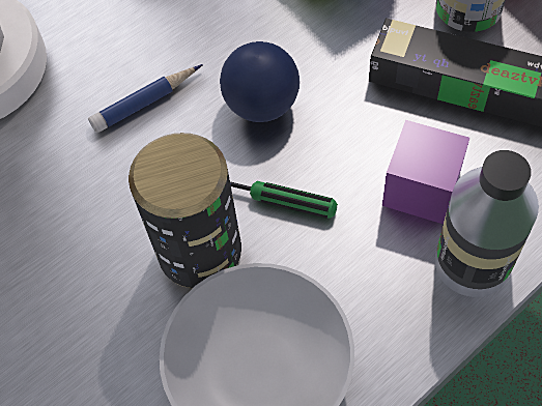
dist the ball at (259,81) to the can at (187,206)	16.5 cm.
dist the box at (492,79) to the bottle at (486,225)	18.7 cm.
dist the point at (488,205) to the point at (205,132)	27.2 cm.
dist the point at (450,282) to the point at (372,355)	8.1 cm.
